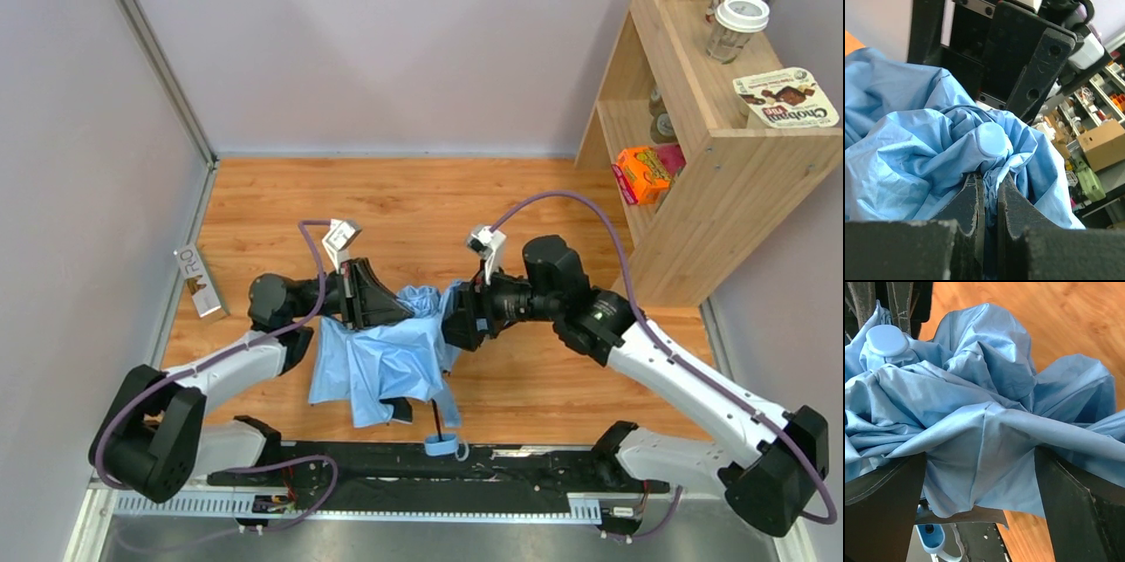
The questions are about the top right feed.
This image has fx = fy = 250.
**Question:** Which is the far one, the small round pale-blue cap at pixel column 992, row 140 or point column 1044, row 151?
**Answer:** point column 1044, row 151

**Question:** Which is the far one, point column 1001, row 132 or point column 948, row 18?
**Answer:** point column 948, row 18

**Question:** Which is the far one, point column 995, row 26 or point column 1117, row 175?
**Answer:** point column 1117, row 175

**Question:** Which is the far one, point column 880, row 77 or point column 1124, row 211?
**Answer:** point column 1124, row 211

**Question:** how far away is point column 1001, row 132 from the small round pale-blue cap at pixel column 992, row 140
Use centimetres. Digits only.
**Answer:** 0.7

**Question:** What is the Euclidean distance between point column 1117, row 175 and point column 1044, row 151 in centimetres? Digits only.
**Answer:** 433.7

